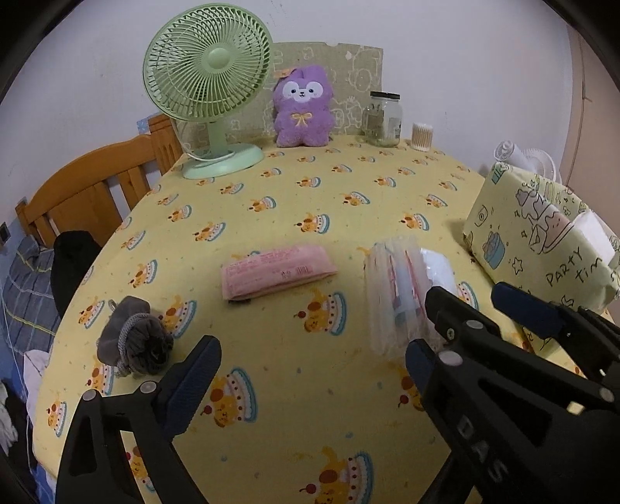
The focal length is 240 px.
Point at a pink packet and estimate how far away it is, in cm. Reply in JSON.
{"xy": [276, 270], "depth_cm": 18.6}
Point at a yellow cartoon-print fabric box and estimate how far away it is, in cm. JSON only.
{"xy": [508, 233], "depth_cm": 14.9}
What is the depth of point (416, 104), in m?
0.52
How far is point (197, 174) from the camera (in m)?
0.38
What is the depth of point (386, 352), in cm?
14.1
